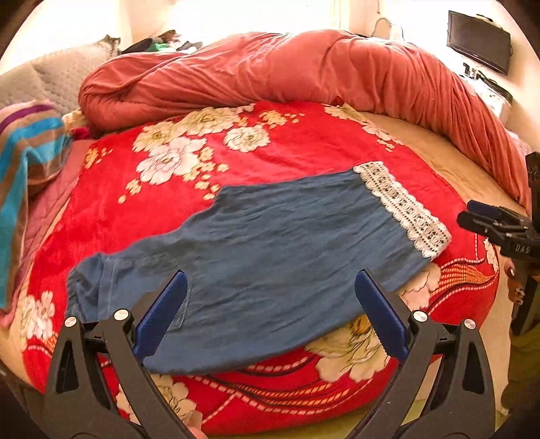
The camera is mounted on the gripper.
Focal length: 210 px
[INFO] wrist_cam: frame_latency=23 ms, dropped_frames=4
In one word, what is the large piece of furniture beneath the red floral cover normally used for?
Sleeping
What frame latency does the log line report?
The log line reports a frame latency of 23 ms.
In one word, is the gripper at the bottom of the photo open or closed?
Open
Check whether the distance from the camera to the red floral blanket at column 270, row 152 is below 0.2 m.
no
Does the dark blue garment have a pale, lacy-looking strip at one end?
Yes, it has a pale, lacy-looking strip at one end.
